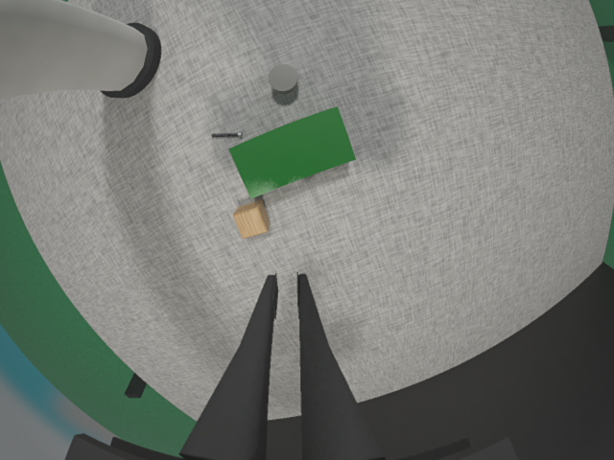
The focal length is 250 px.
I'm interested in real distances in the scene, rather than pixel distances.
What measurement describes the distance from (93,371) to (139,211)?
2.509 metres

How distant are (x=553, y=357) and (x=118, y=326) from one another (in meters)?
0.852

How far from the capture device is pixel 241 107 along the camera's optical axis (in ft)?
0.754

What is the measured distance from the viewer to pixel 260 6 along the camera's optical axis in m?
0.185

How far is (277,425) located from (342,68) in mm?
661

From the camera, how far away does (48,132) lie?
21.2cm

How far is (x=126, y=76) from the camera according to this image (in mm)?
172

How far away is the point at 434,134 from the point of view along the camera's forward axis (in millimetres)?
244

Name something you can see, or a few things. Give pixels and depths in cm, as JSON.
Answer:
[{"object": "cube", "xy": [251, 219], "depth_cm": 24.9}, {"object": "bolt", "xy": [227, 134], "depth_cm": 23.6}, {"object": "cylinder", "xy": [283, 79], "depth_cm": 20.0}, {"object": "block", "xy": [293, 151], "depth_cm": 21.2}]

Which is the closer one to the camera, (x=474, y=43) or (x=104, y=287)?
(x=474, y=43)

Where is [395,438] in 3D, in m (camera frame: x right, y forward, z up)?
(0.166, 0.343, -0.391)

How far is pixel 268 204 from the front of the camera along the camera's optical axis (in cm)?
27.2

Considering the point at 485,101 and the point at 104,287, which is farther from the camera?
the point at 104,287

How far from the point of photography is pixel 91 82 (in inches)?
5.39

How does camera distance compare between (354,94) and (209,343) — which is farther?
(209,343)

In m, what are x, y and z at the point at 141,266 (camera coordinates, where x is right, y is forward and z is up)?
(-0.231, 0.301, -0.052)

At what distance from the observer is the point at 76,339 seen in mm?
1308

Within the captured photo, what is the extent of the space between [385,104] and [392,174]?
76 mm
